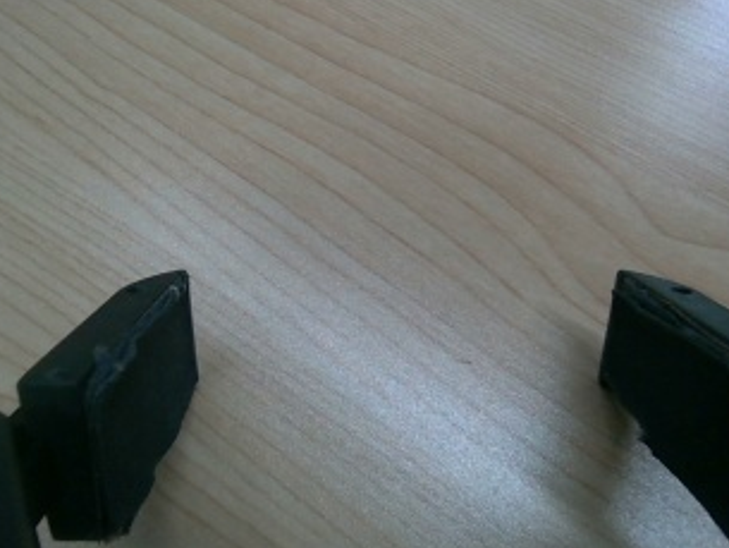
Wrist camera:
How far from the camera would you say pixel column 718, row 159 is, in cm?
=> 13.0
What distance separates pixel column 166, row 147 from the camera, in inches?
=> 5.1
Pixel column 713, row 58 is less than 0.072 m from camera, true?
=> no
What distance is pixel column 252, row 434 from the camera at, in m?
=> 0.098
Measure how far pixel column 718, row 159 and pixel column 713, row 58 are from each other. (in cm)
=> 3.8
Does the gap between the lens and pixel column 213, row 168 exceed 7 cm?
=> yes
